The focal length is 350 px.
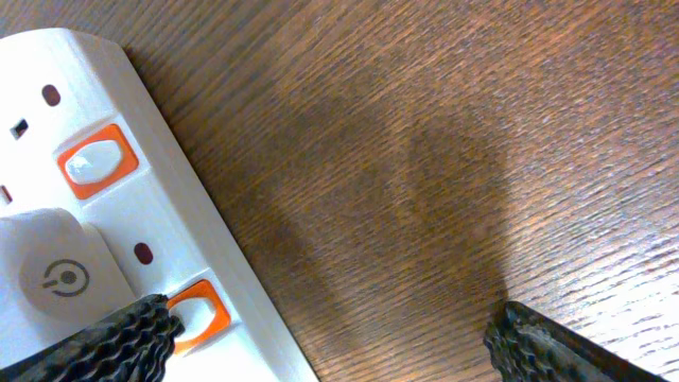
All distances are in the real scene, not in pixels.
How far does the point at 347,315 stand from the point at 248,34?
0.094m

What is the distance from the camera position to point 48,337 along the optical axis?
73 mm

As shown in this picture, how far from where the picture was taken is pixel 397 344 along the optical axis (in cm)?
10.7

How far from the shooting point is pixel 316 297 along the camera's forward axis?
0.112m

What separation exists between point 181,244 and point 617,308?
4.67 inches

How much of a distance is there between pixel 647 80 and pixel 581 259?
45mm

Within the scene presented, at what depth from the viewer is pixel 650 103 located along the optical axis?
0.263 feet

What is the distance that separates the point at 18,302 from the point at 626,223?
0.140 m

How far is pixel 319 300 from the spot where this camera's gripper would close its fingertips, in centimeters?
1.8

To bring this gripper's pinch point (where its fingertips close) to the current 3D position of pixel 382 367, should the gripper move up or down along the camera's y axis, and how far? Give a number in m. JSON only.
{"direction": "down", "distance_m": 0.022}

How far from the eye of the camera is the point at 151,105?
0.113m

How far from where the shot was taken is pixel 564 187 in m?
0.087

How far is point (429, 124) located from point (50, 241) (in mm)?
99

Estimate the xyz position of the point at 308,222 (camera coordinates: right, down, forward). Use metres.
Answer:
(-0.009, 0.010, 0.109)

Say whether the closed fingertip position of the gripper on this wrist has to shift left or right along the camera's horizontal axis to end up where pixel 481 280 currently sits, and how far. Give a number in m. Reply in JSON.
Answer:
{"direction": "right", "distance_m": 0.041}

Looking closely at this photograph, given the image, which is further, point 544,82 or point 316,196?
point 316,196

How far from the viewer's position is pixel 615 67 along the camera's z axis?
0.265ft

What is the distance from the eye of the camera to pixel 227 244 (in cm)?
11.1

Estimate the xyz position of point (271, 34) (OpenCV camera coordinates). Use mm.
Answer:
(-20, -47, 104)

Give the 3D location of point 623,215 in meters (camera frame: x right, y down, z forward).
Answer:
(0.071, 0.006, 0.085)

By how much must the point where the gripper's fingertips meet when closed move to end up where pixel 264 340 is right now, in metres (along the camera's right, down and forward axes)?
(-0.021, 0.010, 0.008)

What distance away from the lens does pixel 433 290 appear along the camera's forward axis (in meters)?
0.101

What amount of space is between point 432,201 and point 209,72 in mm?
81

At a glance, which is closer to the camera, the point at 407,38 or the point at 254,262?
the point at 407,38
